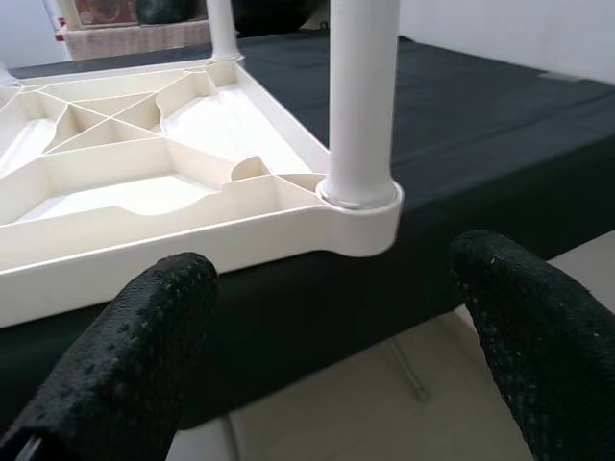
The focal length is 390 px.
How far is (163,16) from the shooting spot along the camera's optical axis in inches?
48.02

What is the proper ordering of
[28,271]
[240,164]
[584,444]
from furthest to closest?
[240,164]
[28,271]
[584,444]

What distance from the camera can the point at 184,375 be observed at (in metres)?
0.079

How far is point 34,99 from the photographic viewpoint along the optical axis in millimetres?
462

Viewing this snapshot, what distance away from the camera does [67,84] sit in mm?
491

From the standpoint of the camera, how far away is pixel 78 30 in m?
1.184

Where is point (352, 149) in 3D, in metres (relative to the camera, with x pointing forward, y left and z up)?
(0.218, -0.023, 0.044)

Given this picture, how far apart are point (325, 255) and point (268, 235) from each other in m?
0.040

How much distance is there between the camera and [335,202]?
0.769 feet

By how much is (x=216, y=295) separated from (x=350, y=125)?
139 millimetres

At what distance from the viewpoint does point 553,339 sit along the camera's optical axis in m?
0.066

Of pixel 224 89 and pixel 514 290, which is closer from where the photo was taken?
pixel 514 290

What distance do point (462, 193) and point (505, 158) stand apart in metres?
0.083

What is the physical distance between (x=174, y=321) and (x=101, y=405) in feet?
0.069

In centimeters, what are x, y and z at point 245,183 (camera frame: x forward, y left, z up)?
(25.6, 4.3, 2.9)

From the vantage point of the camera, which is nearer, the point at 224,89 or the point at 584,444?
the point at 584,444

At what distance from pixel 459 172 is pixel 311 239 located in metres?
0.169

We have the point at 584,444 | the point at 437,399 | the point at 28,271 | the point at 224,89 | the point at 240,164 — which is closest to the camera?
the point at 584,444

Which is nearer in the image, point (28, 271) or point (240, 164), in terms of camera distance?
point (28, 271)

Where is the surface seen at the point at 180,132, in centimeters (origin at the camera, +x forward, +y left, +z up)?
(40.8, 13.7, 10.0)

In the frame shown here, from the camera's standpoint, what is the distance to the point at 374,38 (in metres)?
0.187

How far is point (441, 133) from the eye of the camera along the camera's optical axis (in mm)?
410

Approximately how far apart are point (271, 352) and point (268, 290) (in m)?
0.043
